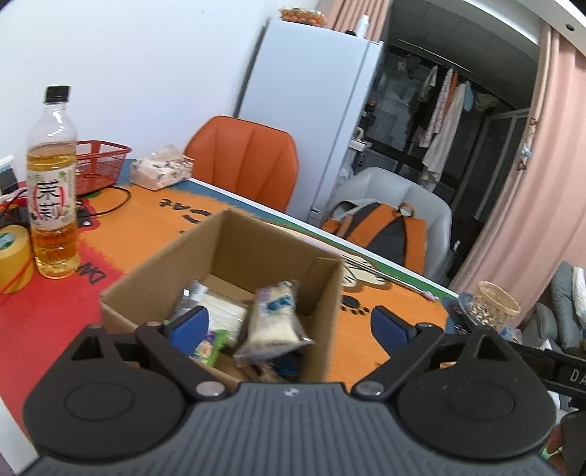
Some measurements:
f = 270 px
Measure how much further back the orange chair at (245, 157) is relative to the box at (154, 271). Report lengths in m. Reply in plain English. Approximately 0.900 m.
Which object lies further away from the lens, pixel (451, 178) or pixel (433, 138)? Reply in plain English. The more distant is pixel (451, 178).
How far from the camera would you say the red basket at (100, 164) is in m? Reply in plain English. The red basket at (100, 164) sits about 0.430 m away.
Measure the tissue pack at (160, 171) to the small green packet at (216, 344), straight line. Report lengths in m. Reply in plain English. About 0.452 m apart.
